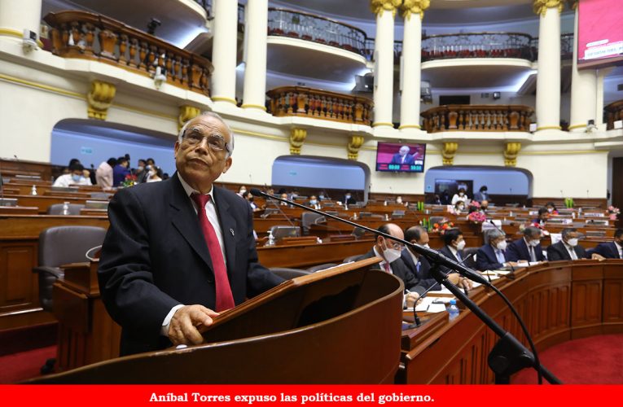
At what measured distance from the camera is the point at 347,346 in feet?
2.11

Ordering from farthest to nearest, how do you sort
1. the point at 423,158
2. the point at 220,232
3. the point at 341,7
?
the point at 341,7 → the point at 423,158 → the point at 220,232

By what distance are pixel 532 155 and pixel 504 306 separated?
34.8 feet

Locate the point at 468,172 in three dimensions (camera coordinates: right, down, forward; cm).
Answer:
(663, -132, 1540)

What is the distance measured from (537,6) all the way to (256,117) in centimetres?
949

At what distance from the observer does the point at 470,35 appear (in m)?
13.0

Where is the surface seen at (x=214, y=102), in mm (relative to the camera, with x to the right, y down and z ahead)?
(-2365, -2474, 8906)

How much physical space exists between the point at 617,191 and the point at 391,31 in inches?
383

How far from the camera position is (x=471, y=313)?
1978 mm

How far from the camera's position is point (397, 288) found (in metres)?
0.85

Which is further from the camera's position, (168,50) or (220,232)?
(168,50)

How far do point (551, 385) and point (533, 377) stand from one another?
7.88ft

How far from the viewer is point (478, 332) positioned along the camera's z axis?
212 centimetres

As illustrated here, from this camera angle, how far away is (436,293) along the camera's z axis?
2402 millimetres

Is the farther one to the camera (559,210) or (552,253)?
(559,210)

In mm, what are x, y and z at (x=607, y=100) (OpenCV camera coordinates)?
(11037, -3846, 13625)

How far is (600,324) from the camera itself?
13.6 ft

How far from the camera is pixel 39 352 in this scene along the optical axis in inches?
99.7

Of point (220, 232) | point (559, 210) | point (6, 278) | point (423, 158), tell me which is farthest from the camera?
point (423, 158)

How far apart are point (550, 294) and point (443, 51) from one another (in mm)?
11462

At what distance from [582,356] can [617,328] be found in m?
1.16

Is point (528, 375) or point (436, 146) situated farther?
point (436, 146)

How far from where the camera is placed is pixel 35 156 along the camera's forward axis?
5961mm
